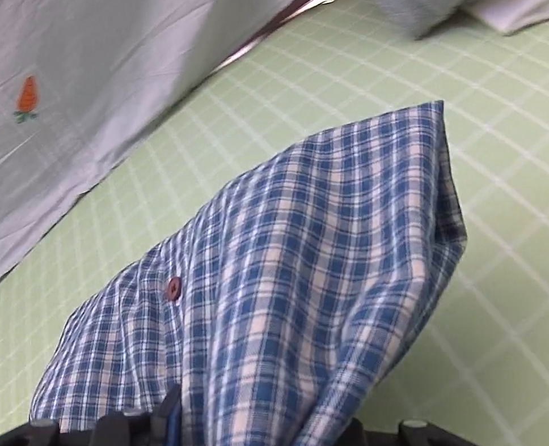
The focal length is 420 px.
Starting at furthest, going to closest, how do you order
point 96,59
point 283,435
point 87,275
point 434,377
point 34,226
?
point 34,226 > point 96,59 > point 87,275 > point 434,377 > point 283,435

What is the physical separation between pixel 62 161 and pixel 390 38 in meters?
0.50

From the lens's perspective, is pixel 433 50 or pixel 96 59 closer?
pixel 433 50

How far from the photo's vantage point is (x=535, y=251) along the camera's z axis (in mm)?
239

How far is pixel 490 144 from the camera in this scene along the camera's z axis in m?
0.30

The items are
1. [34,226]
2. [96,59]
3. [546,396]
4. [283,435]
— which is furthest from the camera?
[34,226]

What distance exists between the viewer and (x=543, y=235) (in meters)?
0.24

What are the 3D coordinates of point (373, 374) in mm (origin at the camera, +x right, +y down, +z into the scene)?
(21, 31, 83)

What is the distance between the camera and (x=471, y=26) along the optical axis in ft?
1.34

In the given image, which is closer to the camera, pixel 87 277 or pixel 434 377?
pixel 434 377

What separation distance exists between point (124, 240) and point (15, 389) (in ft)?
0.77

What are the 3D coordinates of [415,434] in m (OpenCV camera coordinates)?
(0.032, 0.045, 0.081)

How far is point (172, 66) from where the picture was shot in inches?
22.44

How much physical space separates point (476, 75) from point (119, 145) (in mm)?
485

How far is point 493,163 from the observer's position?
29.4 centimetres

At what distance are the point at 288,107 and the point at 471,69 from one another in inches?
8.02

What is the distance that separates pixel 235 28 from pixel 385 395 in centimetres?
53.9

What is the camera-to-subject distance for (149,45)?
0.55 metres

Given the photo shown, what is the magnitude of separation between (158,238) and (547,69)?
0.43 metres

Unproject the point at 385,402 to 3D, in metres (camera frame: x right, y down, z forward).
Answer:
(0.068, 0.104, 0.230)

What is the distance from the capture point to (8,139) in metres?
0.54

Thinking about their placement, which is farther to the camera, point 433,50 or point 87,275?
point 87,275

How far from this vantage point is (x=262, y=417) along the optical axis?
77 millimetres
